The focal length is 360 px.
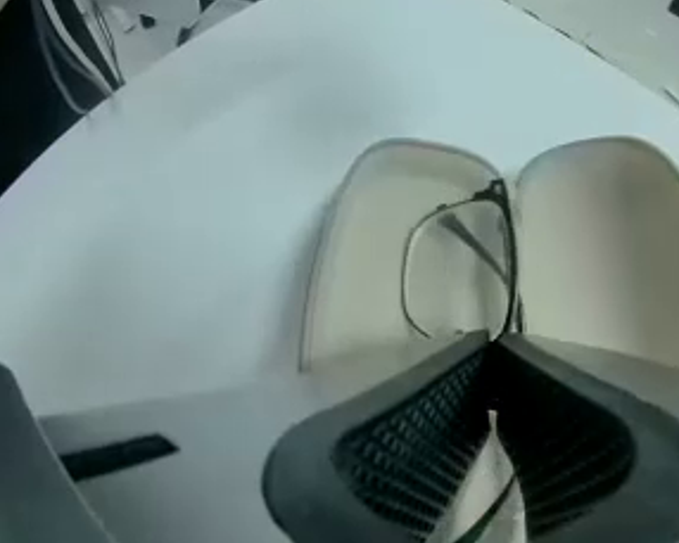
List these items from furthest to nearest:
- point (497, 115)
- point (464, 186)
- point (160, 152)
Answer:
point (160, 152) → point (497, 115) → point (464, 186)

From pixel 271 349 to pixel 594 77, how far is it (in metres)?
0.25

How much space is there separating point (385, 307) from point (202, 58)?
0.666 ft

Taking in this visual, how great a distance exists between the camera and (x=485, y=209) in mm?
147

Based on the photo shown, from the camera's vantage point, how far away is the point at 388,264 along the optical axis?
0.16 m

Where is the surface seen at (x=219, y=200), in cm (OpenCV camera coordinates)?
(-6.2, -3.4, 19.4)

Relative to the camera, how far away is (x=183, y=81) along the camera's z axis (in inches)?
8.77

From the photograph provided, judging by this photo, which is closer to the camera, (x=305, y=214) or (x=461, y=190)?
(x=461, y=190)

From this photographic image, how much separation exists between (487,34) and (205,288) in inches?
9.15

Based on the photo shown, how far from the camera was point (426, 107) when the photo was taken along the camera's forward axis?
18.9 centimetres

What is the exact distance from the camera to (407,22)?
0.695 ft

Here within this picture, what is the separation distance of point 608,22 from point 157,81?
1.98 meters

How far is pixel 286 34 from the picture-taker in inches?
8.76

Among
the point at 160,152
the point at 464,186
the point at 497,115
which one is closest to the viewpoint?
the point at 464,186

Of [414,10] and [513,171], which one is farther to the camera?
[414,10]

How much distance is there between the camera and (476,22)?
0.20 metres

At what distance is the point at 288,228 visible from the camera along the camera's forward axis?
18.3 cm

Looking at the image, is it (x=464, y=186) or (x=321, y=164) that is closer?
(x=464, y=186)

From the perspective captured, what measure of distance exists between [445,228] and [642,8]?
7.458ft

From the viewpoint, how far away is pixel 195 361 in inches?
6.92

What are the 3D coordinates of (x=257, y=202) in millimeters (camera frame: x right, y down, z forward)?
(-42, -33, 190)

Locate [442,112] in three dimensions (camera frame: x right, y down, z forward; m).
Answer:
(0.054, -0.089, 0.186)

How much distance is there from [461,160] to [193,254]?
13.7cm
